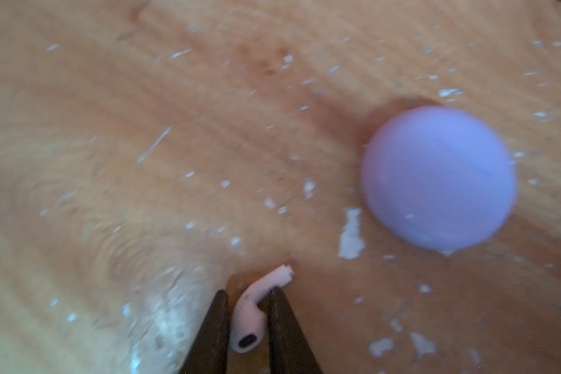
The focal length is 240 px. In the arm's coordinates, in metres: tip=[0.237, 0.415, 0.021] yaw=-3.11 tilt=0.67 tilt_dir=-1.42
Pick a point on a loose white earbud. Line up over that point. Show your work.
Loose white earbud: at (248, 320)
Spot straight below the gripper: (246, 299)
Error right in the image ≈ 0.001 m
Error up in the image ≈ -0.007 m
Image right, in the arm's axes = (cos(yaw), sin(yaw)) = (cos(-3.11), sin(-3.11)) = (-1.000, -0.032)
Image up, in the arm's axes = (-sin(yaw), cos(yaw)) = (0.032, -1.000)
Move = error right · image right + error up · image up = 0.001 · (-1.000, -0.032) + (-0.007) · (0.032, -1.000) = (-0.001, 0.007) m
Goal = tip + move = (0.237, 0.415) + (-0.001, 0.007) = (0.236, 0.422) m
Length of the move = √((-0.001)² + 0.007²) = 0.007 m
Lined up to begin with (within 0.02 m)? 0.007 < 0.02, so yes
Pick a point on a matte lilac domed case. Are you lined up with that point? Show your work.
Matte lilac domed case: at (439, 177)
Spot straight below the gripper: (246, 299)
Error right in the image ≈ 0.068 m
Error up in the image ≈ 0.042 m
Image right, in the arm's axes = (cos(yaw), sin(yaw)) = (cos(-3.11), sin(-3.11)) = (-1.000, -0.032)
Image up, in the arm's axes = (-sin(yaw), cos(yaw)) = (0.032, -1.000)
Move = error right · image right + error up · image up = 0.068 · (-1.000, -0.032) + 0.042 · (0.032, -1.000) = (-0.067, -0.044) m
Goal = tip + move = (0.237, 0.415) + (-0.067, -0.044) = (0.170, 0.371) m
Length of the move = √((-0.067)² + (-0.044)²) = 0.080 m
Lined up (within 0.02 m)? 0.080 ≥ 0.02, so no
